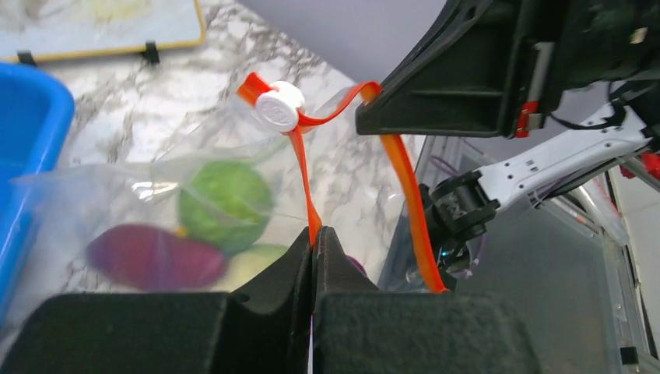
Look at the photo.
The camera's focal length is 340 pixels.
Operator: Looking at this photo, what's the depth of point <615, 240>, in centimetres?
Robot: I'd estimate 83.2 cm.
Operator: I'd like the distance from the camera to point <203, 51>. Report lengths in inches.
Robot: It's about 22.7 in away.
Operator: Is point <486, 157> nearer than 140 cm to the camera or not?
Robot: yep
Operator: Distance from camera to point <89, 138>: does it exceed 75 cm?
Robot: nope
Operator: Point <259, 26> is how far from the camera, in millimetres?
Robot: Approximately 672 mm.
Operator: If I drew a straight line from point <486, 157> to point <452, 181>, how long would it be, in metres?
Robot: 0.367 m or so.
